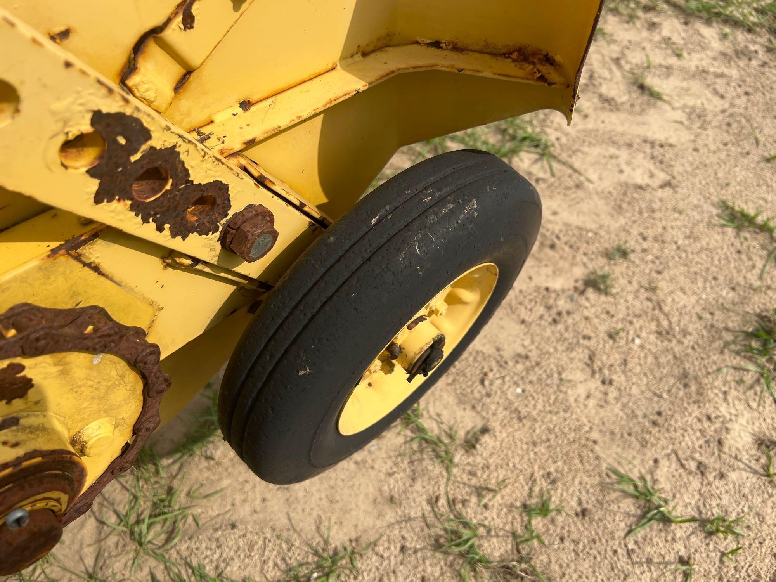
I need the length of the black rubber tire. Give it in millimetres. 340
